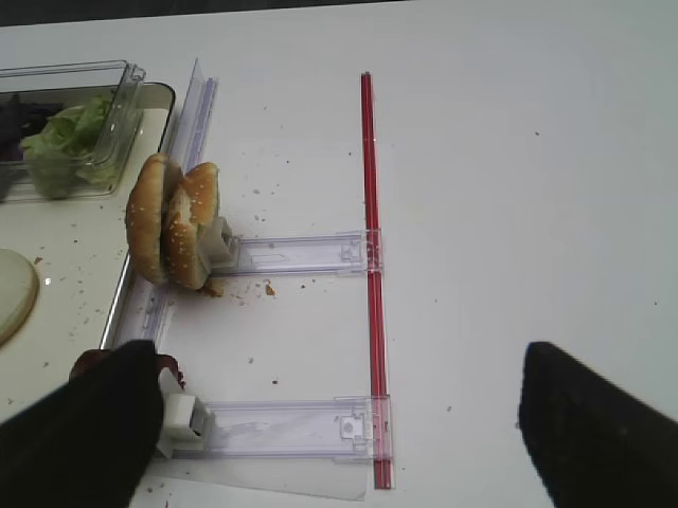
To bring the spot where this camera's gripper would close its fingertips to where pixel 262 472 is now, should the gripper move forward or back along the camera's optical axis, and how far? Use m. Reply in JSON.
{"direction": "forward", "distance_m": 0.199}

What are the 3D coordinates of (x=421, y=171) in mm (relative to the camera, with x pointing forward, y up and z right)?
(459, 59, 70)

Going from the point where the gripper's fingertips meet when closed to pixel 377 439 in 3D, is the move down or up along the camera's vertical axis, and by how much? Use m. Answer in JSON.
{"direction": "down", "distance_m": 0.093}

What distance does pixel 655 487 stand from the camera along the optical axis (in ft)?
0.236

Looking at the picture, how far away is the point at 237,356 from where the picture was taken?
0.365m

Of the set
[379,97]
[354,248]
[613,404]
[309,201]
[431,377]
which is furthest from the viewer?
[379,97]

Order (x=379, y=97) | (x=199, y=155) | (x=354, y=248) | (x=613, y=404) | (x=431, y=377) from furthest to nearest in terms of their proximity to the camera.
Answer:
(x=379, y=97)
(x=199, y=155)
(x=354, y=248)
(x=431, y=377)
(x=613, y=404)

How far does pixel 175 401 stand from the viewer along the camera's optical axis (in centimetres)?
30.3

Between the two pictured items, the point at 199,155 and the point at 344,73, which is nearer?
the point at 199,155

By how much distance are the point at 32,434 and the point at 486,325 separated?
32.6 centimetres

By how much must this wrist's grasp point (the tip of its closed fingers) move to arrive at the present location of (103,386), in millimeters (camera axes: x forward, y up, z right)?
(-25, 6, -43)

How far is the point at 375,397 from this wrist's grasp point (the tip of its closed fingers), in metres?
0.234

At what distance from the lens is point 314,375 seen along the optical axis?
13.89 inches

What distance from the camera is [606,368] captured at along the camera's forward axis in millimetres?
344

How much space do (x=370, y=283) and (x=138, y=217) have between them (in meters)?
0.171

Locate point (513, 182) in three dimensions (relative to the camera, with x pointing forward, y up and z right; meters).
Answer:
(0.444, 0.048, 0.147)

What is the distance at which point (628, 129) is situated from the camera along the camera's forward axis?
18.60 inches

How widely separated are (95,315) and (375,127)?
29.2 centimetres

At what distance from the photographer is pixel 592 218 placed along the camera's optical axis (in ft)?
1.366

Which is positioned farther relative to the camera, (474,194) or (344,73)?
(344,73)

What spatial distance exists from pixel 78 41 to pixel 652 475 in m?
0.701

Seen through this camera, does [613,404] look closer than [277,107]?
Yes

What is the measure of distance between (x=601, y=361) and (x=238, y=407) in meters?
0.242

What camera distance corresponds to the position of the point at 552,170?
450 mm

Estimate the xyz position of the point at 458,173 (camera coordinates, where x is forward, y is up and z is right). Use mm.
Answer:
(455, 57, 102)

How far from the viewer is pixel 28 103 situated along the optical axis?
0.523 meters

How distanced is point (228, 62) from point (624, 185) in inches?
16.35
